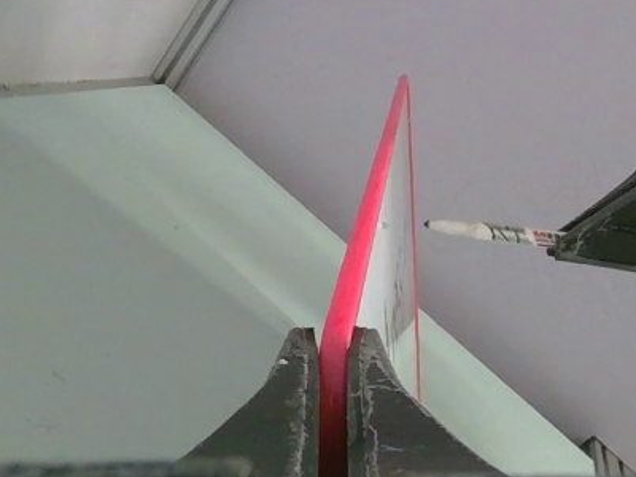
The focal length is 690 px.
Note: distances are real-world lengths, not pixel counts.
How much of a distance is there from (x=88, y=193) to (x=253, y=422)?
0.528 metres

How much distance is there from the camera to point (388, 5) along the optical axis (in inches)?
32.02

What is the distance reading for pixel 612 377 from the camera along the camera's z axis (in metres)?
0.834

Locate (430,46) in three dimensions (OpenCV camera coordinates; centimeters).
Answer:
(13.3, -22.6, 81.0)

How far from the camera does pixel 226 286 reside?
602 millimetres

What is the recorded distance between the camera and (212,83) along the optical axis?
0.897 meters

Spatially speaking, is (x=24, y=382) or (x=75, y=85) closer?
(x=24, y=382)

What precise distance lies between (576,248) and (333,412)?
33.0cm

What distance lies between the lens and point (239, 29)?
0.871m

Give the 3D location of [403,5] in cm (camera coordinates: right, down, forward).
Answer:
(10.1, -27.4, 80.8)

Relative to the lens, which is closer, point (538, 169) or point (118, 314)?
point (118, 314)

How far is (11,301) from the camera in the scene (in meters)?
0.437

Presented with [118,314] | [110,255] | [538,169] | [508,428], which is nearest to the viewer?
[118,314]

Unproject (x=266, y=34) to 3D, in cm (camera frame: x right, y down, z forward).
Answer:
(-6.4, -25.4, 86.3)

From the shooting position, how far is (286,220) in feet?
2.595

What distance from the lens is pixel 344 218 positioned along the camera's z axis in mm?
888

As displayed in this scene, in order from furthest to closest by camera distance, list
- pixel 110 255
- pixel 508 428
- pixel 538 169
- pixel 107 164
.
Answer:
1. pixel 538 169
2. pixel 508 428
3. pixel 107 164
4. pixel 110 255

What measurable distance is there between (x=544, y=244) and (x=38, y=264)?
1.100 ft

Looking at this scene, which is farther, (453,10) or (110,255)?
(453,10)

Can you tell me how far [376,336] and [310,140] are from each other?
75.5 centimetres

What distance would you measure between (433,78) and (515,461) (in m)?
0.445

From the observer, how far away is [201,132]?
0.828m

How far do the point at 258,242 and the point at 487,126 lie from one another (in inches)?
12.42
